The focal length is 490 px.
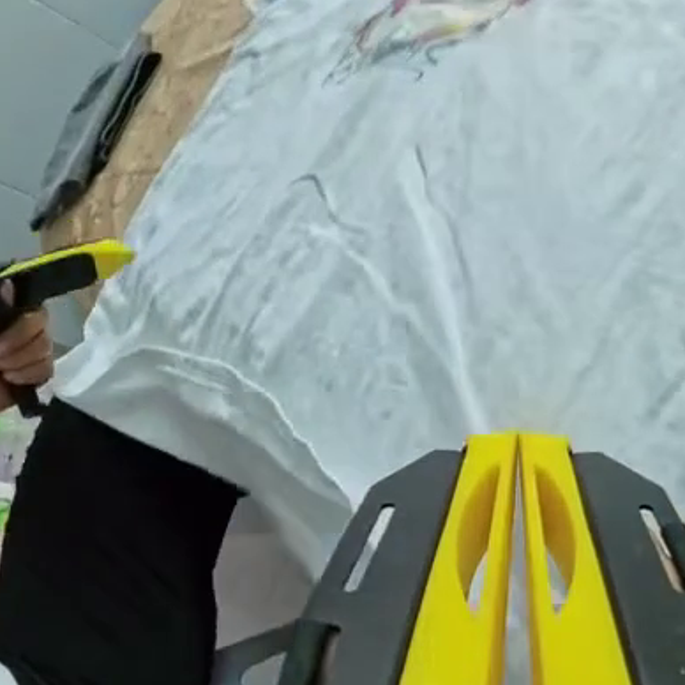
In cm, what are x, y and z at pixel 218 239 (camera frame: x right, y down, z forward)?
(-10.3, -8.4, 41.5)

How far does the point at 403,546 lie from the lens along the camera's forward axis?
83mm

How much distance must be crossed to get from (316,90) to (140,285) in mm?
232

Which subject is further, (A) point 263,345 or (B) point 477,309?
(A) point 263,345

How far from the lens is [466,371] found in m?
0.231

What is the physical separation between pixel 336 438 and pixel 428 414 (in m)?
0.060

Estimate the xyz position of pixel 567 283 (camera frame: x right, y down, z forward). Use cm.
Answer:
(10.0, -3.0, 21.3)

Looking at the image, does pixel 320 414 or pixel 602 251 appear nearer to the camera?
pixel 602 251

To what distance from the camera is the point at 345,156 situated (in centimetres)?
35.2

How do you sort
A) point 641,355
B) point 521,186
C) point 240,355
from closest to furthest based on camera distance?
point 641,355
point 521,186
point 240,355

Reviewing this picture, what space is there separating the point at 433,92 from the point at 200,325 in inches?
9.17

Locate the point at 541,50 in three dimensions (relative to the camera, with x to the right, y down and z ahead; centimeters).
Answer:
(10.8, -19.3, 28.0)

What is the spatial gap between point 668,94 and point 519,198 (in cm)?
10.1

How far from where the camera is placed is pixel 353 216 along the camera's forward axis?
1.050ft

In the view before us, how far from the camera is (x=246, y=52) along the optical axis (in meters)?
0.576

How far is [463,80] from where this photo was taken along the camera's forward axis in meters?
0.310

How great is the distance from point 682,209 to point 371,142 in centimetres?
21.4

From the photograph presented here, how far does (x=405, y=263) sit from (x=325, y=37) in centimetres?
31.7

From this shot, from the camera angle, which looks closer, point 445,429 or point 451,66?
point 445,429

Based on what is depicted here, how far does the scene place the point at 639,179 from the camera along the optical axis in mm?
208

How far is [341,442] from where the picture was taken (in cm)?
26.9

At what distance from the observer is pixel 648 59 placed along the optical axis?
228 millimetres

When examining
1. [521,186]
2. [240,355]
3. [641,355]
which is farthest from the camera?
[240,355]
